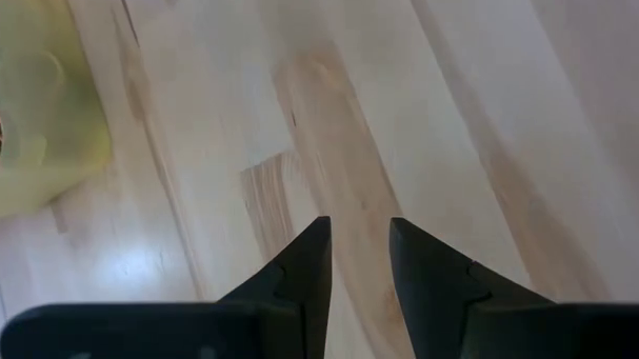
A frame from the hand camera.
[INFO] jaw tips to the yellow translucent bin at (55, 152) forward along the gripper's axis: 102 mm.
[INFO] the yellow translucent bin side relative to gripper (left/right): Left.
